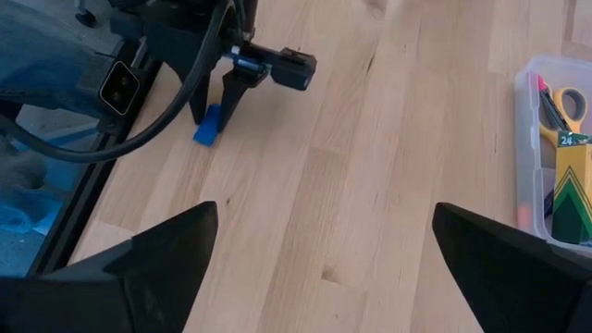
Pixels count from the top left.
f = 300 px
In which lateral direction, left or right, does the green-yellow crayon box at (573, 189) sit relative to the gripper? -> right
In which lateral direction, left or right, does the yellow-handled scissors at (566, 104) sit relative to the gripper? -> right
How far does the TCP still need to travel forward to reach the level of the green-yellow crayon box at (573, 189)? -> 17.0 centimeters
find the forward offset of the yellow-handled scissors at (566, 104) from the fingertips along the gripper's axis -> 27.1 centimeters
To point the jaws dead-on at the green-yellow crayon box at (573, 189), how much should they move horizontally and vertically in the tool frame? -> 26.4 centimeters to the right, 6.8 centimeters down
